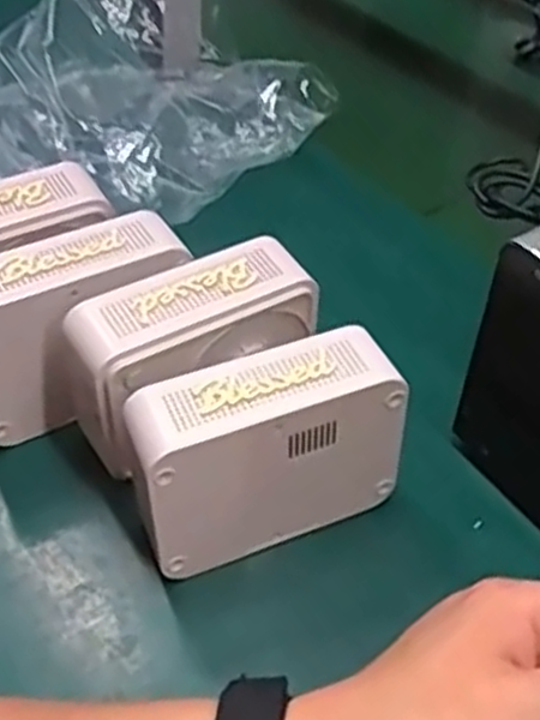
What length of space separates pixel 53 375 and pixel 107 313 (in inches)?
2.74

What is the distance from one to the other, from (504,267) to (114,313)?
0.608 ft

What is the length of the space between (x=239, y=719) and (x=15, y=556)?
0.617 feet

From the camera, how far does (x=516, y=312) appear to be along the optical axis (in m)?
0.440

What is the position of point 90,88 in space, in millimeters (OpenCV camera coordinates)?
(-155, -235, 778)

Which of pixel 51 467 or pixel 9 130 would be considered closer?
pixel 51 467

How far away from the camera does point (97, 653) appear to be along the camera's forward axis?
423 mm

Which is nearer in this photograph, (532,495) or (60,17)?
(532,495)

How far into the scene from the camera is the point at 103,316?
1.409 ft

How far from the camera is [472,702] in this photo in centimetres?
29.7

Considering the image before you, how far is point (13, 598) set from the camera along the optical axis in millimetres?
445

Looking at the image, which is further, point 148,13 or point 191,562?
point 148,13

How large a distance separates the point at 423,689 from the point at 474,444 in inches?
8.53

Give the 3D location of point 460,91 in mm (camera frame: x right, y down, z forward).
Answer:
(232, -327, 1078)

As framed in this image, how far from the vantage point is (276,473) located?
0.420m

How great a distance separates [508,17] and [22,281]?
2.651 ft

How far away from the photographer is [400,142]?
37.65 inches

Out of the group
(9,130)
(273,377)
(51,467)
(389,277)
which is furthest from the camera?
(389,277)

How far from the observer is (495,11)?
1045 millimetres

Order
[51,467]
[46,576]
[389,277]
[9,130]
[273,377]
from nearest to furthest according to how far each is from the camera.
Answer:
[273,377]
[46,576]
[51,467]
[9,130]
[389,277]

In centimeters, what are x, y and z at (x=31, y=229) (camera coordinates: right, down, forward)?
(-12.8, -7.0, 48.8)

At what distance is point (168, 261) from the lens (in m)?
0.464

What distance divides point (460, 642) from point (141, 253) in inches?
10.08
